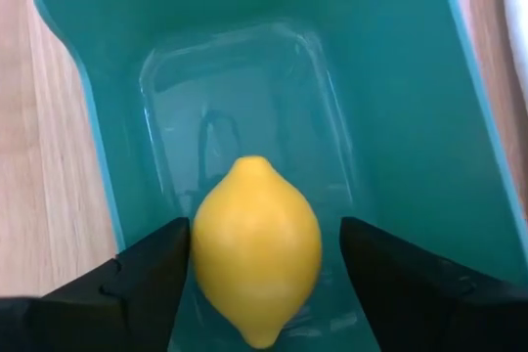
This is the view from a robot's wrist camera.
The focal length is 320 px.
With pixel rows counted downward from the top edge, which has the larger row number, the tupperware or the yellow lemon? The yellow lemon
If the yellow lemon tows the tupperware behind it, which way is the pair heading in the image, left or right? Left
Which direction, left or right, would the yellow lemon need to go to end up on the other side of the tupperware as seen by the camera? Right
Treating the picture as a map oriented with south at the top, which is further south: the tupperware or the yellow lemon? The tupperware
